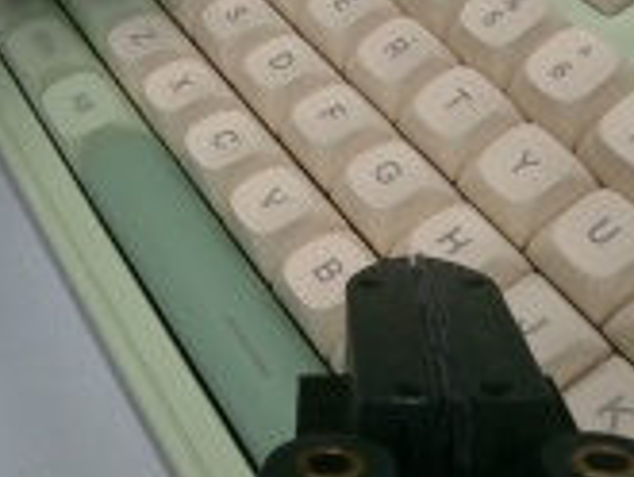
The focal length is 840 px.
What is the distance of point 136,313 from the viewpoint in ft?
0.493

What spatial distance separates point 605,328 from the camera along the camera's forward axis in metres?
0.129

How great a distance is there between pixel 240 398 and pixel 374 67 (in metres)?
0.070

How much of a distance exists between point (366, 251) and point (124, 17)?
8.8 cm

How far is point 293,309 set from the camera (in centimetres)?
14.0

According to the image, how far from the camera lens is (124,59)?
0.181 m

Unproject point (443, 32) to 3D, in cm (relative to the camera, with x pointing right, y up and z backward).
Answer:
(2.5, 4.1, -16.7)

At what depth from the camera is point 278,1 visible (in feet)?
0.612

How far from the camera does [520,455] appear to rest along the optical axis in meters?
0.070

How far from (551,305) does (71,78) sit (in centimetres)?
11.4

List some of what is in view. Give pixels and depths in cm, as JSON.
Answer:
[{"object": "long green space bar", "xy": [190, 263], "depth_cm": 15.0}]

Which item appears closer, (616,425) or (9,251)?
(616,425)

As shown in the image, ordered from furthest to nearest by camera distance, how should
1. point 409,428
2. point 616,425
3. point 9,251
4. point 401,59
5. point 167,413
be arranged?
point 9,251, point 401,59, point 167,413, point 616,425, point 409,428

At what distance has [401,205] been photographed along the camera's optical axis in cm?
14.4

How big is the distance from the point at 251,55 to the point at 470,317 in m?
0.106

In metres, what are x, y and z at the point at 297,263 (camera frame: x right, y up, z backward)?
(-0.003, -0.004, -0.142)

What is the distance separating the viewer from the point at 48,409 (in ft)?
0.558

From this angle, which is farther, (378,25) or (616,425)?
(378,25)
